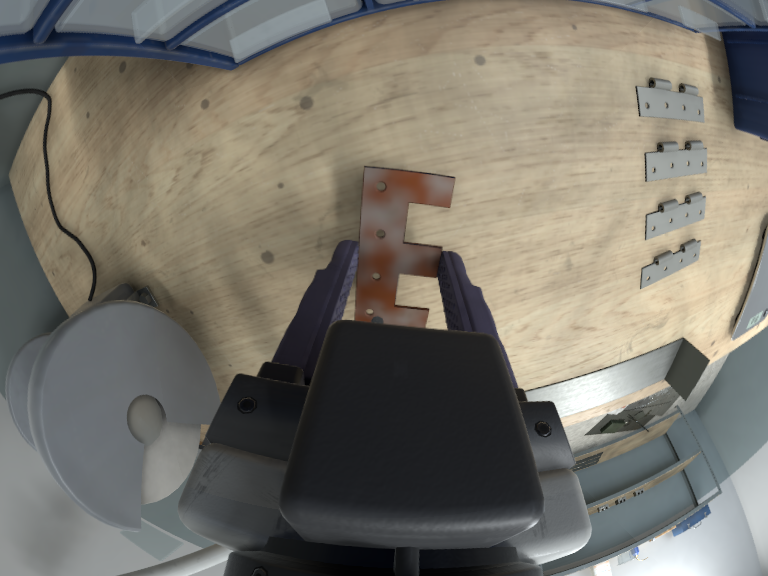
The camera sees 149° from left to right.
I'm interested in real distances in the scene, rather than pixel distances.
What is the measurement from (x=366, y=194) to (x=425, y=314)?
8.3 centimetres

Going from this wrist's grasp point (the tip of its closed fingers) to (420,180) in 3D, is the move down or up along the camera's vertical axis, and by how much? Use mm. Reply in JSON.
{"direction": "up", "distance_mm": 38}

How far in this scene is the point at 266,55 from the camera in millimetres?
141

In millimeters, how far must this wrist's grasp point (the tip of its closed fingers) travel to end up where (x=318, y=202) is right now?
75

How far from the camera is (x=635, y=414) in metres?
1.850

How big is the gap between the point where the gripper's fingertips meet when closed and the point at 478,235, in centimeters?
7.3

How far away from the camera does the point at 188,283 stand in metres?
0.240

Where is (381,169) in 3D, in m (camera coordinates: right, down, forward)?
(-0.001, -0.060, 0.140)

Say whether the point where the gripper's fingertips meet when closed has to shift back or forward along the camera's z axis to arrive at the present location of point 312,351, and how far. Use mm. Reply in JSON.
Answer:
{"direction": "back", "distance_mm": 80}

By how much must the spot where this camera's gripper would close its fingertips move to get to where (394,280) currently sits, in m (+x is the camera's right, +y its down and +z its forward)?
(-0.002, 0.013, 0.005)

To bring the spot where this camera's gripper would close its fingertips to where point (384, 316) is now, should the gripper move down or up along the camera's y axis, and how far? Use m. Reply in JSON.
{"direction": "down", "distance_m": 0.035}

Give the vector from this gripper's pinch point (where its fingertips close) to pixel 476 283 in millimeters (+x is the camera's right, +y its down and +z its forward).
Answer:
(64, 13, 56)

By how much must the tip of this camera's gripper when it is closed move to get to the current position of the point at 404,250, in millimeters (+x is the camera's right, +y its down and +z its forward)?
(3, -4, -5)

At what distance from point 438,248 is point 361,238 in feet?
0.142

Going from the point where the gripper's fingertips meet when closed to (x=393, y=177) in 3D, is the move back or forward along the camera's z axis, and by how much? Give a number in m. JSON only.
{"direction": "back", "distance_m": 0.026}

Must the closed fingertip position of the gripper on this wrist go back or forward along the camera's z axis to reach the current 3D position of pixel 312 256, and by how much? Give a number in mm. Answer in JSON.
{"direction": "forward", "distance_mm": 52}

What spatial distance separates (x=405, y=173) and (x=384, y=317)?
3.58 inches

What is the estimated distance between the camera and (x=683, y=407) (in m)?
1.901

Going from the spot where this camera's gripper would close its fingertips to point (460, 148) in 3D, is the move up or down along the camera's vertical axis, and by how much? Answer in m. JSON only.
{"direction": "up", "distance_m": 0.074}

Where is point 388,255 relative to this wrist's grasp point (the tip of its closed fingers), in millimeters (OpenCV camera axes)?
(-6, -1, -3)
